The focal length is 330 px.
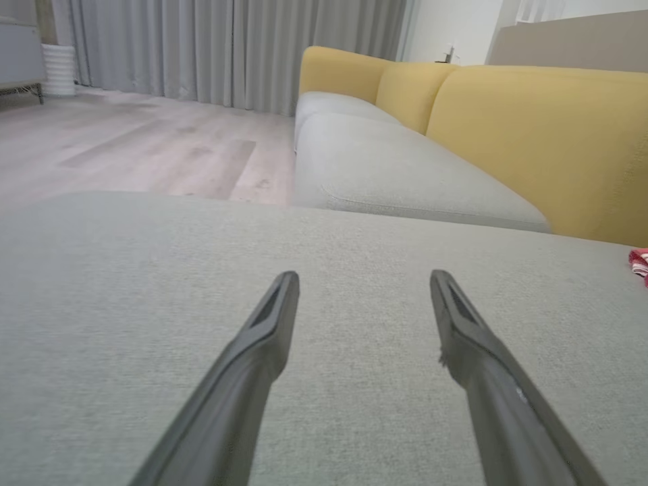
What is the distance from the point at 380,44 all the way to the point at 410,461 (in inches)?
148.92

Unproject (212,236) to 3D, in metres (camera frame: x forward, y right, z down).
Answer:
(0.337, -0.108, -0.006)

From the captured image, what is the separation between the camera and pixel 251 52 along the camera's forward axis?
3.251m

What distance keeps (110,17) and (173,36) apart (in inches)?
20.80

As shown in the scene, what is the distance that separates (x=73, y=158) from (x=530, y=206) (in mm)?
1828

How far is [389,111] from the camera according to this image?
219.3 centimetres

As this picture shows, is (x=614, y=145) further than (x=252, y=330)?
Yes

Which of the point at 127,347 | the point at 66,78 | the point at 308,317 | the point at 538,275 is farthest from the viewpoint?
the point at 66,78

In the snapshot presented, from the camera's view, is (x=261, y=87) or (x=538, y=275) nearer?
(x=538, y=275)

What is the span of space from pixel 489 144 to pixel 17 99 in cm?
305.1

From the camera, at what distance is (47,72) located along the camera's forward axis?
252.6cm

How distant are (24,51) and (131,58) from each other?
1176 millimetres

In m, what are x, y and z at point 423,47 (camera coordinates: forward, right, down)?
(2.552, 0.784, -1.545)

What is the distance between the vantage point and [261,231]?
35.9 centimetres

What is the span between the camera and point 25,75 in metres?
2.203

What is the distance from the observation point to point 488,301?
0.280 metres

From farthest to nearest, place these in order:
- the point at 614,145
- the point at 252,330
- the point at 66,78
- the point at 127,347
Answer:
the point at 66,78 → the point at 614,145 → the point at 127,347 → the point at 252,330

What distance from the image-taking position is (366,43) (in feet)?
10.705

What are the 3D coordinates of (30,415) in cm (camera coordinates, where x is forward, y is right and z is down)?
(16.8, -14.6, 8.6)

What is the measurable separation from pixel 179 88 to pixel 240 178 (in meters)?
2.309

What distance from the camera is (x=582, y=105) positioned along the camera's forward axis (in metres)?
0.695

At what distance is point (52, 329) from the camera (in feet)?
0.713

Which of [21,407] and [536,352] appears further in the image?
[536,352]
